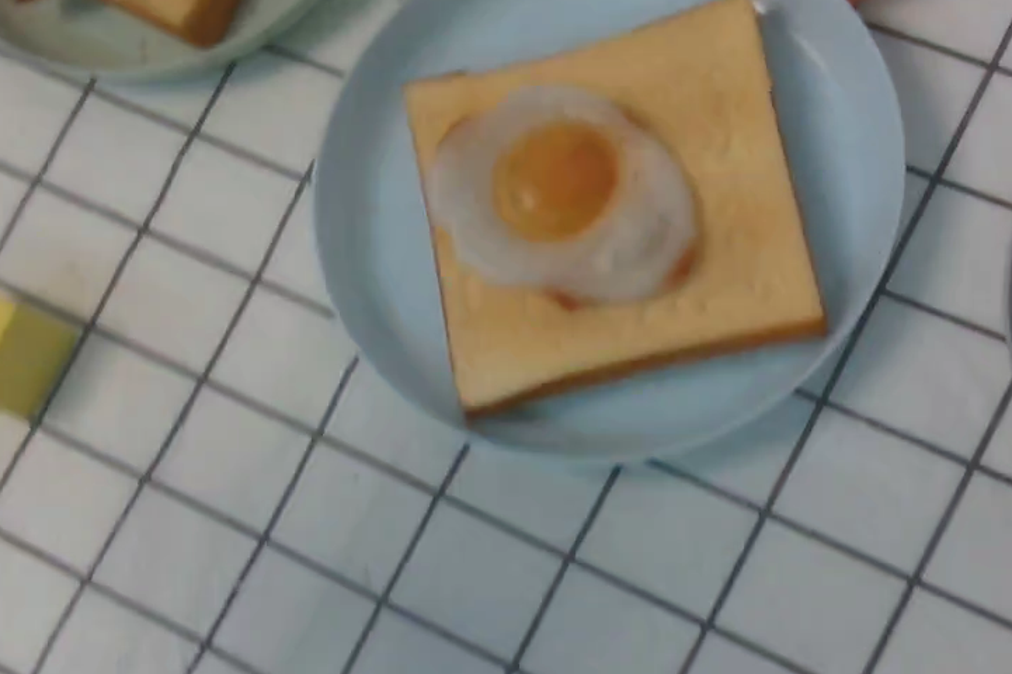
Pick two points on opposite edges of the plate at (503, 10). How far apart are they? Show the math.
Actual size ≈ 18.9 cm
Edge pixels: (315, 209), (900, 209)
Size in the image = 900 - 315 = 585 px
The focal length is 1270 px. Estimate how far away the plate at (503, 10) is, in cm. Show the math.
Depth = focal length × actual size / size in the image = 1270 × 18.9 / 585 = 41.0 cm
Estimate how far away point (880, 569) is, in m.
0.38
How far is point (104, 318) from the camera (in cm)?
45.3
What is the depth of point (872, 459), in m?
0.39
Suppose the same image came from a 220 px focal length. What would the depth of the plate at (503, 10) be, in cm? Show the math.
Depth = focal length × actual size / size in the image = 220 × 18.9 / 585 = 7.1 cm
